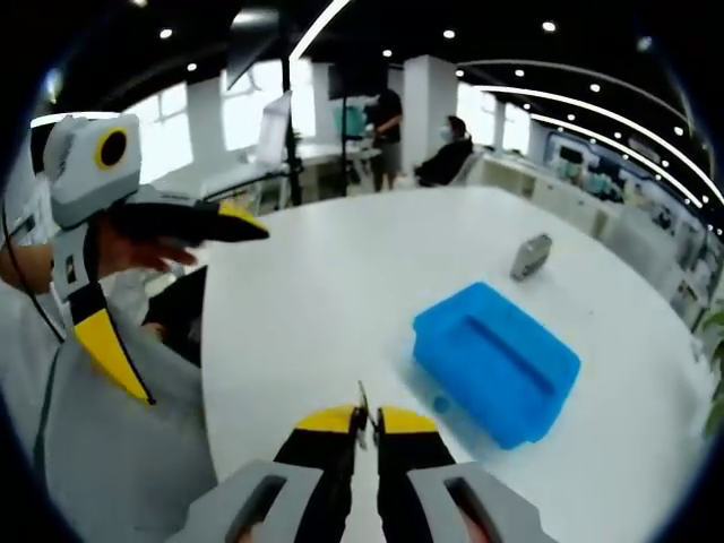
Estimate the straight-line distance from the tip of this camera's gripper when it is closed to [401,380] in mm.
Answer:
122

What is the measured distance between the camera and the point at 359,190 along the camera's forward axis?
2.323 meters

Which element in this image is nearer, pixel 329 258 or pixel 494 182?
pixel 329 258

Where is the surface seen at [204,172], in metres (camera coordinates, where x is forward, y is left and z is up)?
(3.013, 2.679, 1.955)

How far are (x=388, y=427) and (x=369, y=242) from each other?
1.377 feet

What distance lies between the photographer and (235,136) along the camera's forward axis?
2862 millimetres

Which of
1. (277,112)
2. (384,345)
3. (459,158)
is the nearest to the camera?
(384,345)

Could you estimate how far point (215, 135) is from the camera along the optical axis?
271.9cm

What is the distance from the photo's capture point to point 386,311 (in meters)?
0.320

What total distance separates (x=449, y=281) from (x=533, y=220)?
1.839 ft

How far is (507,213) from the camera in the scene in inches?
26.30

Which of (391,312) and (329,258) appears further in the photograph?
(329,258)

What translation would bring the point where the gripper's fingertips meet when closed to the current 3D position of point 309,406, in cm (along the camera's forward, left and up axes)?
(8.8, 5.8, -5.4)

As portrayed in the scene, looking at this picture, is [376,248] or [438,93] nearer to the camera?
[376,248]

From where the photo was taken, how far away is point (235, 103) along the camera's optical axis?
99.06 inches

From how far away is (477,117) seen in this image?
3.634 m

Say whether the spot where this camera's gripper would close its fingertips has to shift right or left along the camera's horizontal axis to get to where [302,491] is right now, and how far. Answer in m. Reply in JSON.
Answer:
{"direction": "left", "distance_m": 0.019}

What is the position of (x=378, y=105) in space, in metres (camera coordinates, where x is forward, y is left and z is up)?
(1.817, -0.133, 1.766)

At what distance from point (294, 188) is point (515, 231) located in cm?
74.0

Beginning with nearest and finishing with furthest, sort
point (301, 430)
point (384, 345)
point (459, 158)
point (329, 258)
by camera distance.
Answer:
point (301, 430) < point (384, 345) < point (329, 258) < point (459, 158)

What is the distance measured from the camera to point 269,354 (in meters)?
0.262

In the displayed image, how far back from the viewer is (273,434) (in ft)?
0.609

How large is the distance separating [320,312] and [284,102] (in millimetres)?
632

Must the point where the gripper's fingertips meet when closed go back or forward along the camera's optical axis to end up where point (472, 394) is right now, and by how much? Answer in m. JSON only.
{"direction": "forward", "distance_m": 0.062}

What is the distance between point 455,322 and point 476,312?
0.034 m

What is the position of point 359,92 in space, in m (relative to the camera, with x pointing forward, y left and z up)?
(1.235, 0.037, 1.348)

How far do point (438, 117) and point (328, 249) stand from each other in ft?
12.204
